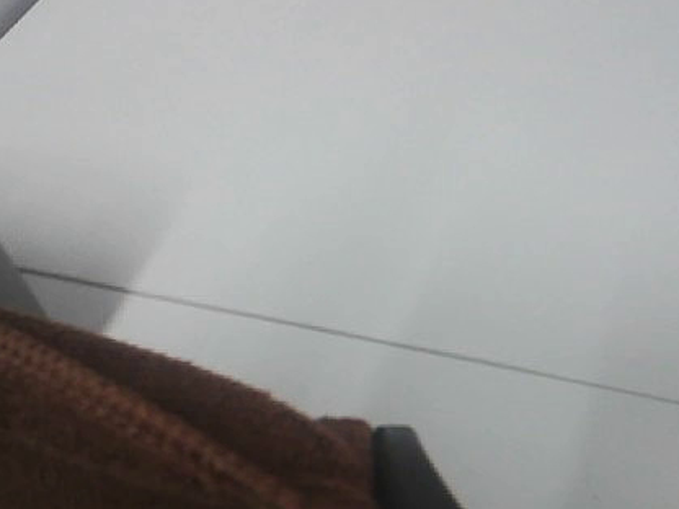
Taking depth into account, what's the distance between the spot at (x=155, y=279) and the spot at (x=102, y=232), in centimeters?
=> 8.8 centimeters
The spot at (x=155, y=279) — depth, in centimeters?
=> 74.1 centimeters
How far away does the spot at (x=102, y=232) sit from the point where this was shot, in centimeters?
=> 78.8 centimeters
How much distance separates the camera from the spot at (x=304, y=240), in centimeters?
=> 74.0 centimeters
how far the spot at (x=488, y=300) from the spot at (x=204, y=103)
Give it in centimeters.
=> 39.9 centimeters
